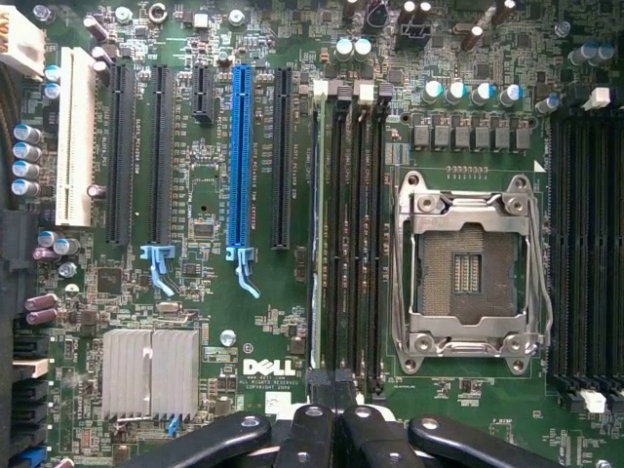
**How much distance lies between the spot at (559, 315) and the heatsink at (149, 372), point to point?**
~0.209m

**Are the camera and the heatsink at (149, 372) less than 0.3m apart? (yes/no)**
yes

**What's the depth to the spot at (28, 440)?**
About 0.185m.

**depth of the spot at (559, 315)**
Roughly 0.195m from the viewpoint.

**What distance is the spot at (339, 130) from the camera at?**
Around 0.195m.

**Estimate the distance between the camera and the spot at (113, 233).**
Estimated at 0.188m.

**how far between the spot at (66, 120) and the spot at (339, 130)**
I get 0.133m.

**Calculate the distance from the spot at (113, 233) to the spot at (131, 319).**
Close to 0.045m.

